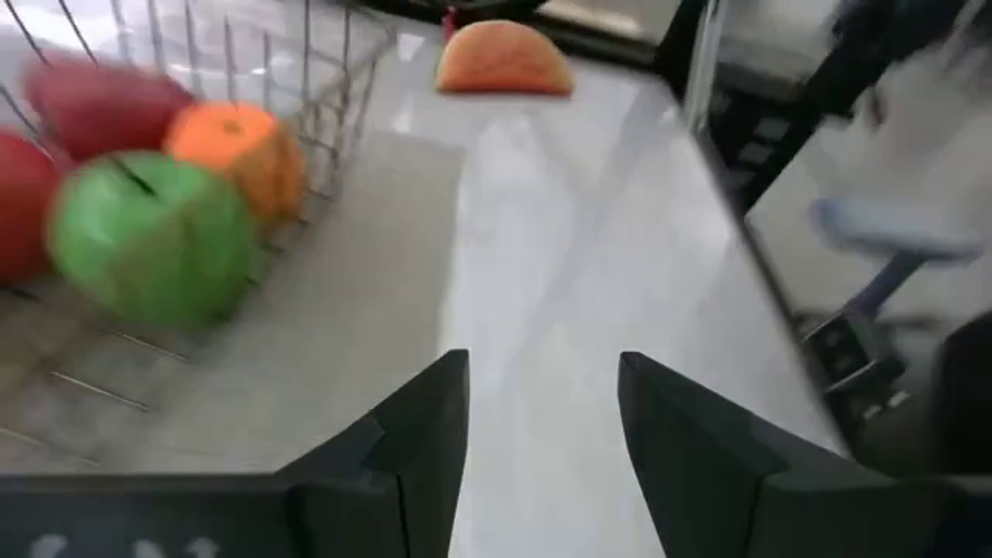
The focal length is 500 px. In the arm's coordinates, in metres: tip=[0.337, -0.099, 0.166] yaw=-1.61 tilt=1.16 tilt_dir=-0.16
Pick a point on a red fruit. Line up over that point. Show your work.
Red fruit: at (28, 172)
Where the gripper would land: below the image
Gap right in the image ≈ -0.208 m
Gap up in the image ≈ 0.133 m
Image right, in the arm's axes = (cos(yaw), sin(yaw)) = (cos(-1.61), sin(-1.61)) = (-0.039, -0.999)
Image up, in the arm's axes = (-sin(yaw), cos(yaw)) = (0.999, -0.039)
Move = gap right × image right + gap up × image up = -0.208 × (-0.039, -0.999) + 0.133 × (0.999, -0.039) = (0.141, 0.203) m
New position = tip + move = (0.337, -0.099) + (0.141, 0.203) = (0.478, 0.104) m
Length of the move = √(0.141² + 0.203²) = 0.247 m
Lined up to begin with (within 0.02 m)? 0.247 ≥ 0.02, so no
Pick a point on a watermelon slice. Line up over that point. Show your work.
Watermelon slice: at (501, 59)
Where the gripper would land: below the image
Gap right in the image ≈ 0.015 m
Gap up in the image ≈ 0.429 m
Image right, in the arm's axes = (cos(yaw), sin(yaw)) = (cos(-1.61), sin(-1.61)) = (-0.039, -0.999)
Image up, in the arm's axes = (-sin(yaw), cos(yaw)) = (0.999, -0.039)
Move = gap right × image right + gap up × image up = 0.015 × (-0.039, -0.999) + 0.429 × (0.999, -0.039) = (0.428, -0.032) m
New position = tip + move = (0.337, -0.099) + (0.428, -0.032) = (0.765, -0.131) m
Length of the move = √(0.428² + (-0.032)²) = 0.429 m
Lined up to begin with (within 0.02 m)? 0.429 ≥ 0.02, so no
